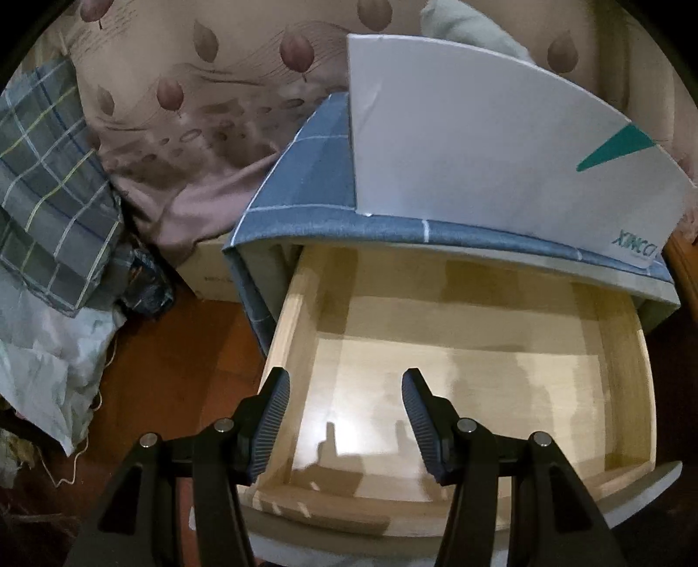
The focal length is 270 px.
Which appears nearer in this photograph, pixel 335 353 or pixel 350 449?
pixel 350 449

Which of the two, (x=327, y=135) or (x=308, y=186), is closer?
(x=308, y=186)

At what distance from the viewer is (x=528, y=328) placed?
26.5cm

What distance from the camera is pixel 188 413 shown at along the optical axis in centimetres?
53.4

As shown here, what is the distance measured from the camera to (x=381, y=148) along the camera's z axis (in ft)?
0.420

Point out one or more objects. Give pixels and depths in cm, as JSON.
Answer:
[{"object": "drawer", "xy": [437, 371], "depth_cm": 25.0}, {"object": "white cardboard box", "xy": [479, 140], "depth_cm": 11.0}, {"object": "blue checked cloth", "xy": [306, 192], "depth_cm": 18.8}]

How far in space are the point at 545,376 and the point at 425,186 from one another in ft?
0.826

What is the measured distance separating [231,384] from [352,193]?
21.70 inches

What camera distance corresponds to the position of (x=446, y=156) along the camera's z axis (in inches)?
4.89

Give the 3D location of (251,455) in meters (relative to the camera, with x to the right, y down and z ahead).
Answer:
(-0.028, 0.047, 0.067)

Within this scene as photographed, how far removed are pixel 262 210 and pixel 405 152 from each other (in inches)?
4.25

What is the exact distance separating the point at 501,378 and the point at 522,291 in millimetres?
127

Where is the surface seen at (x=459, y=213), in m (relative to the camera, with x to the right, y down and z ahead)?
(0.074, -0.055, 0.154)

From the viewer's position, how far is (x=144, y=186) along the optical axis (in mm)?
503

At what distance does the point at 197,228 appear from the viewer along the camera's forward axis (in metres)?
0.494

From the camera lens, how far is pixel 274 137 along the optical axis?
0.459 meters

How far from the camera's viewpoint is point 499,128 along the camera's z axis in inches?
3.96

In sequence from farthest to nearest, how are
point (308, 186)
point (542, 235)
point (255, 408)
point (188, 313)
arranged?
point (188, 313)
point (308, 186)
point (542, 235)
point (255, 408)
